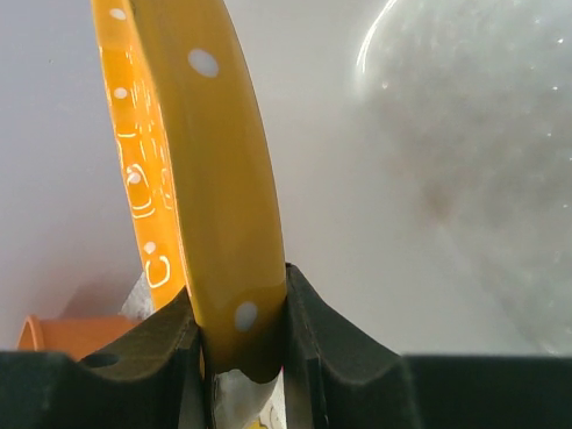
Please report the distance between the lens and point (365, 280). Measure in inches. Answer in a sentence.
Answer:
Seen from the camera, point (365, 280) lies at a depth of 13.4 inches.
How far do you reckon point (426, 44) is from point (59, 171) (inches)? Answer in a sentence.
Answer:
The estimated distance from point (59, 171) to point (426, 44) is 15.3 inches.
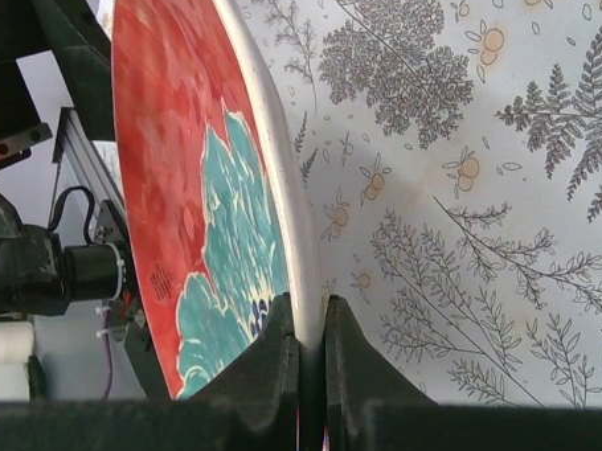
Please report the distance between the lens and point (441, 86). Measure in inches. Answer in a sentence.
Answer:
Seen from the camera, point (441, 86) lies at a depth of 10.4 inches.
How far do you reckon point (580, 344) is from point (576, 114) (inches)? Answer in a sentence.
Answer:
The estimated distance from point (576, 114) to point (580, 344) is 3.8 inches.
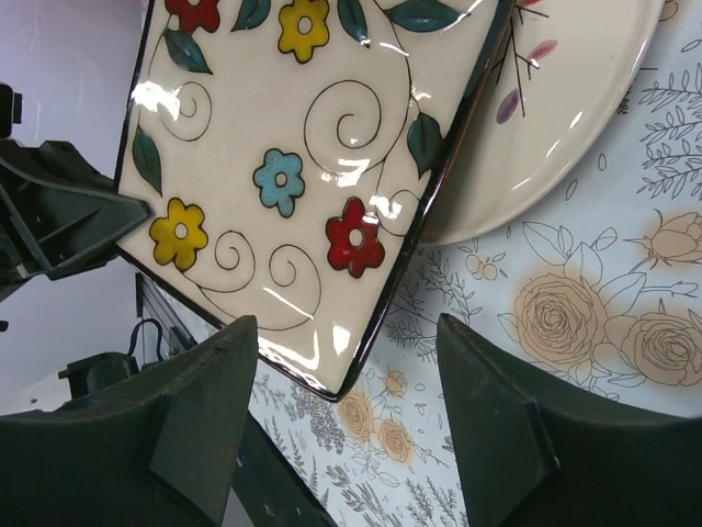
Please report the distance between the lens and point (644, 118). Measure in inches. Answer in a sentence.
Answer:
Seen from the camera, point (644, 118) lies at a depth of 6.0 inches.
How far do you reckon point (582, 144) is from point (615, 302) (inches)? Answer in a sentence.
Answer:
The estimated distance from point (615, 302) to point (582, 144) is 2.4 inches.
